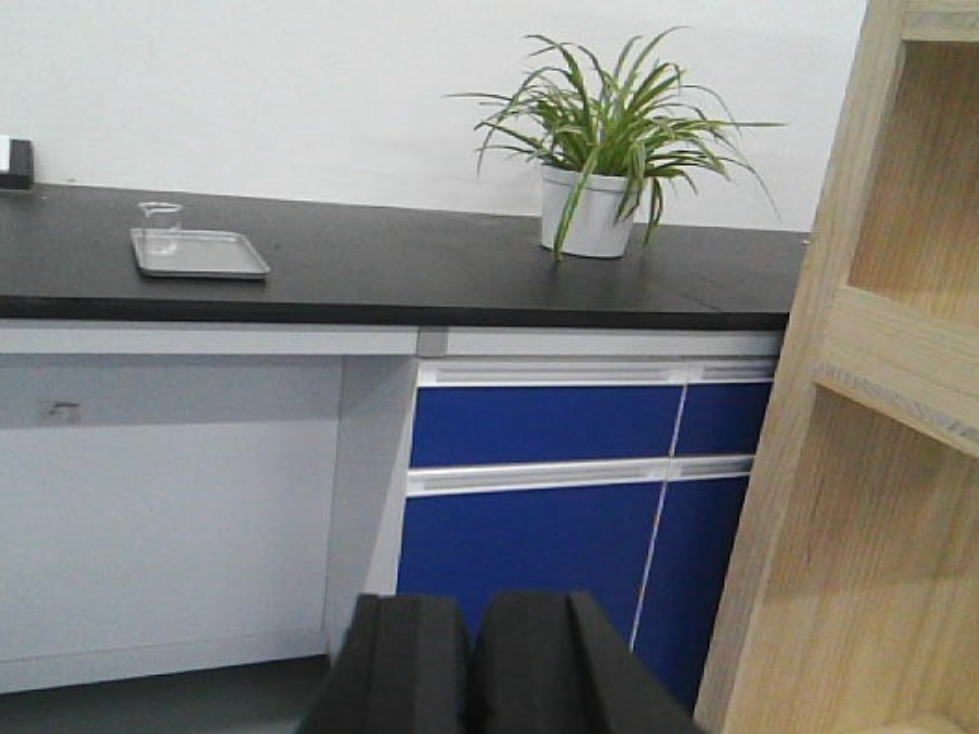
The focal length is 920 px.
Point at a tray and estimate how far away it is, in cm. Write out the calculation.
Pixel: (205, 251)
Edges: (133, 251), (258, 256)
Size in pixels = √((258 - 133)² + (256 - 251)²) = 125 px
True size ≈ 15.1 cm
Distance from the camera = focal length · true size / size in pixels = 920 · 15.1 / 125 = 111.1 cm
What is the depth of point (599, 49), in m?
1.774
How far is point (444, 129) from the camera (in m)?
1.728
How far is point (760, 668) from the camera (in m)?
1.382
